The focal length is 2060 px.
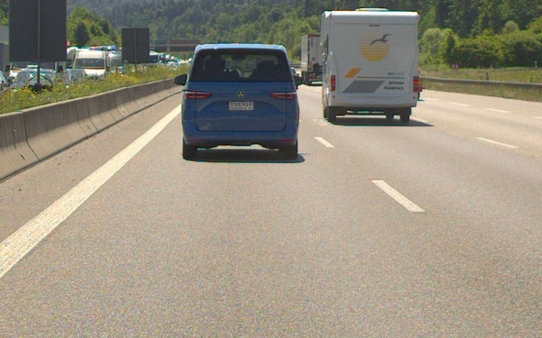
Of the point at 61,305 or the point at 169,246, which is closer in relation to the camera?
the point at 61,305

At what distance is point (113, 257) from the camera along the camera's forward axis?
16115mm

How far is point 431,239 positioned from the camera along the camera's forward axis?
1824cm

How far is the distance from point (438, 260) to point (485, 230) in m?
2.97

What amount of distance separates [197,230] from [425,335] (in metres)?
7.16

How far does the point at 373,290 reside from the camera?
13.9 m

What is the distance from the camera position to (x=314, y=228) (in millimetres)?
19413

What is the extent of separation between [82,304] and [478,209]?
31.8ft

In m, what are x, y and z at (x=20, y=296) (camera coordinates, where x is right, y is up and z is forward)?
(-1.63, -0.82, 13.42)

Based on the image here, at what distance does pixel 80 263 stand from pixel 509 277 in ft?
10.6

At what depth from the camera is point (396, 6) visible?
53.3 m

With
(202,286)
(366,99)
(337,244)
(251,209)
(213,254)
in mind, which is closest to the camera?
(202,286)

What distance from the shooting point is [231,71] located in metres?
31.2

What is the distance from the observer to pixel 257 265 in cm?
1568

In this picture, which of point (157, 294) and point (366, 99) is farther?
point (366, 99)

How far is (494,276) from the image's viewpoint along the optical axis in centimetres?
1501

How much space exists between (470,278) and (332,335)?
3422 mm

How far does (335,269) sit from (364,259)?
918mm

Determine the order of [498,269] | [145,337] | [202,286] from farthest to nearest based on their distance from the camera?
[498,269] > [202,286] > [145,337]

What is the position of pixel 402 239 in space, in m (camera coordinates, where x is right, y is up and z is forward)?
(1.15, -0.62, 18.18)

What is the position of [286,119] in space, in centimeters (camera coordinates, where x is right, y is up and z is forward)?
(22, 75, 3127)

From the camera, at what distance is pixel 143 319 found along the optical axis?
1232 cm

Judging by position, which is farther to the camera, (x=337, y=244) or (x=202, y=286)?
(x=337, y=244)
